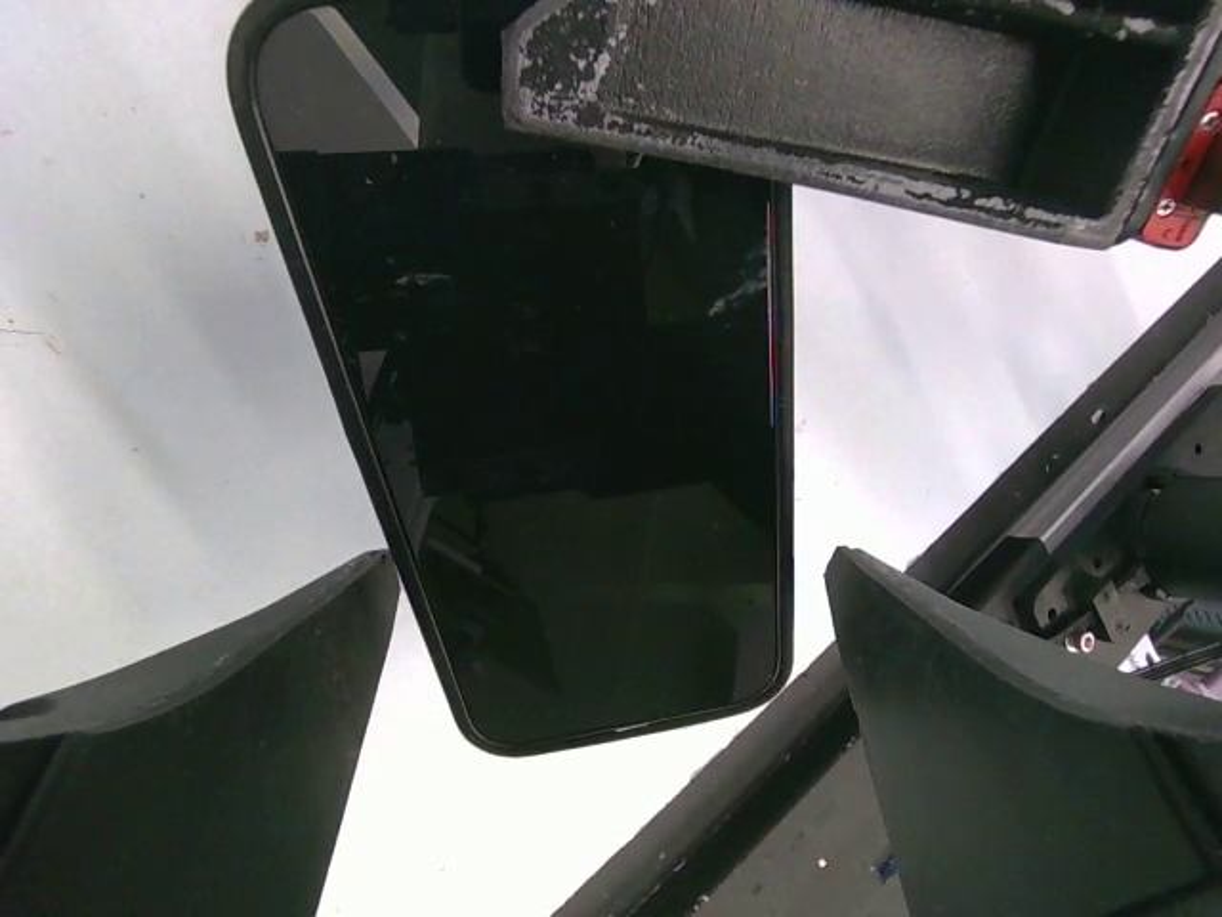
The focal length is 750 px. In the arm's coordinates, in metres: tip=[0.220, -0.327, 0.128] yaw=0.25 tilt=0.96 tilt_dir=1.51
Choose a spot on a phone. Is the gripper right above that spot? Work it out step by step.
Phone: at (558, 319)
Where the gripper would land: (608, 553)
Offset right in the picture ≈ -0.018 m
Offset up in the picture ≈ 0.041 m
Picture right, in the arm's axes = (cos(yaw), sin(yaw)) = (cos(0.25), sin(0.25)) = (0.969, 0.247)
Picture up, in the arm's axes = (-sin(yaw), cos(yaw)) = (-0.247, 0.969)
Move = offset right * picture right + offset up * picture up = -0.018 * (0.969, 0.247) + 0.041 * (-0.247, 0.969) = (-0.028, 0.035) m
Target = tip + move = (0.220, -0.327) + (-0.028, 0.035) = (0.192, -0.292) m
Distance to move = sqrt((-0.028)^2 + 0.035^2) = 0.045 m
Lined up (within 0.02 m)? 0.045 >= 0.02, so no
